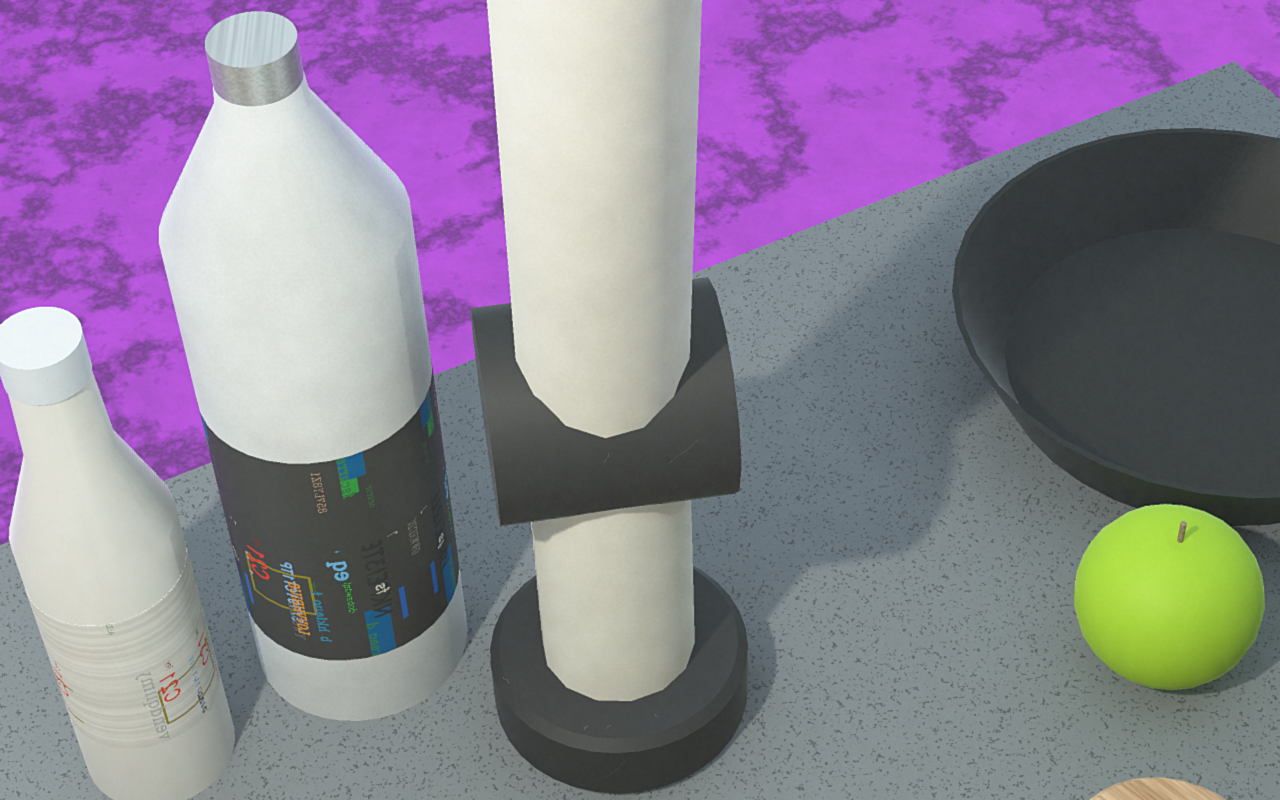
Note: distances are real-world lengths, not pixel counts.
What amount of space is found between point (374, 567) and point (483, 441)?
179 millimetres

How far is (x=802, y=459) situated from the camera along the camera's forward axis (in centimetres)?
104.0

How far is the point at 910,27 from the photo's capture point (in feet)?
9.12

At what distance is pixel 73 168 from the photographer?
2.65 metres

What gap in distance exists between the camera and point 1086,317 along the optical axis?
1092mm

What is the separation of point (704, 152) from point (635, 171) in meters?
1.97

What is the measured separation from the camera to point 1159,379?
3.485ft

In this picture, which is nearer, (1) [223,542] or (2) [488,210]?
(1) [223,542]

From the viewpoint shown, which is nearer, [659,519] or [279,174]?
[279,174]

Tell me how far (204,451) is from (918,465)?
4.631 ft

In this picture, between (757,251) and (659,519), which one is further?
(757,251)

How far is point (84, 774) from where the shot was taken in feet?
3.06

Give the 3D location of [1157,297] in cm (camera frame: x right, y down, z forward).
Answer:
(24.5, -4.9, 110.0)

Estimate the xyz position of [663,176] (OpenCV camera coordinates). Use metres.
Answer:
(0.007, -0.066, 0.683)

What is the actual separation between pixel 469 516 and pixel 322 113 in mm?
288

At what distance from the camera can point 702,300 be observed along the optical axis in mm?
808

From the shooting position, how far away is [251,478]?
2.788ft
